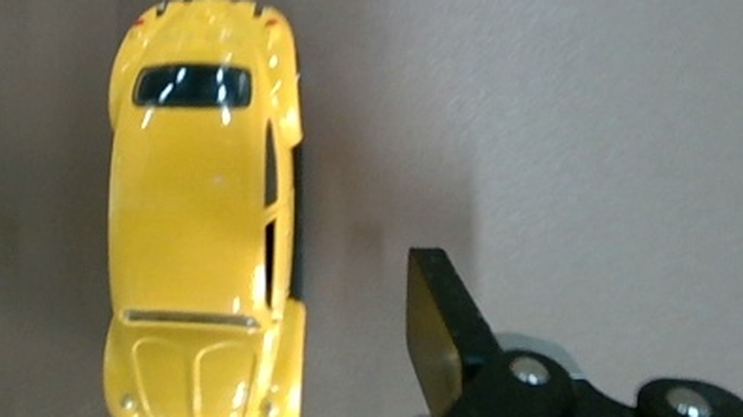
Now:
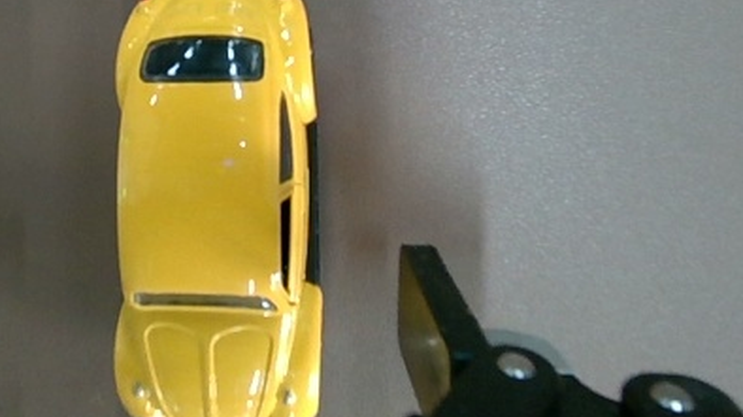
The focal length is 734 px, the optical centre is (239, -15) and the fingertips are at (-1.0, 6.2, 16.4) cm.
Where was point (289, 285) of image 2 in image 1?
[272, 303]
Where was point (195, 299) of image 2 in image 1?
[181, 316]
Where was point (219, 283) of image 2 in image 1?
[205, 302]
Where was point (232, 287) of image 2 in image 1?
[217, 305]
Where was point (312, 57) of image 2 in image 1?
[298, 81]
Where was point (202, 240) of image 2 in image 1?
[189, 260]
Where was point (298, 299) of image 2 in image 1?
[282, 315]
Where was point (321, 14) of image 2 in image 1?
[311, 33]
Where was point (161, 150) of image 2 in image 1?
[151, 172]
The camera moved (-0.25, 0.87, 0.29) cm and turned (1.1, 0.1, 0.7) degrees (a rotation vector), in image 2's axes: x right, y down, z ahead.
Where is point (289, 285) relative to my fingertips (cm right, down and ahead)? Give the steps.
In image 1: (272, 303)
Lens distortion: small
With the camera's turn undone = (272, 303) rotated by (-1.1, -0.1, -0.7) degrees = (275, 319)
Shift in y = 319 - 285 = 34 px
Pixels from centre = 319 - (-15) = 334 px
Depth = (focal length · move down - pixels from centre · move ahead) / shift = (734 · 0.87 - 334 · 0.29) / 34 = (638.58 - 96.86) / 34 = 541.72 / 34 = 15.9 cm
Right of the camera = (x - centre x) · depth / focal length = (289 - 239) · 15.9 / 734 = 1.1 cm
Down from the camera = (y - centre y) · depth / focal length = (285 - (-15)) · 15.9 / 734 = 6.5 cm
Offset = (right, down, depth) - fingertips = (1.1, 6.5, 15.9) - (-1.0, 6.2, 16.4) = (2.1, 0.3, -0.5) cm
Between the fingers? maybe
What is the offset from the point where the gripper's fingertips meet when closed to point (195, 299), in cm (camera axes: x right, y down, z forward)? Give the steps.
In image 1: (181, 316)
Lens distortion: small
With the camera's turn undone = (181, 316) rotated by (-1.1, -0.1, -0.7) degrees = (183, 334)
Shift in y = 334 - 299 = 35 px
Pixels from centre = 334 - (-15) = 349 px
Depth = (focal length · move down - pixels from centre · move ahead) / shift = (734 · 0.87 - 349 · 0.29) / 35 = (638.58 - 101.21) / 35 = 537.37 / 35 = 15.4 cm
Right of the camera = (x - centre x) · depth / focal length = (195 - 239) · 15.4 / 734 = -0.9 cm
Down from the camera = (y - centre y) · depth / focal length = (299 - (-15)) · 15.4 / 734 = 6.6 cm
Offset = (right, down, depth) - fingertips = (-0.9, 6.6, 15.4) - (-1.0, 6.2, 16.4) = (0.1, 0.4, -1.0) cm
Between the fingers? yes
